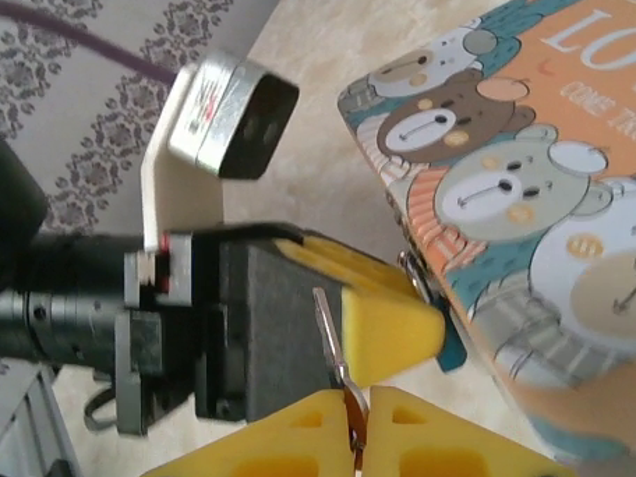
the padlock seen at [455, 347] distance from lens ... 19.4 cm
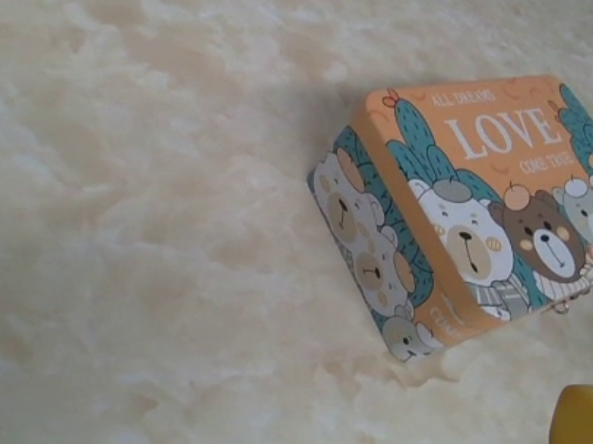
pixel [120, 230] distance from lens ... 27.9 cm
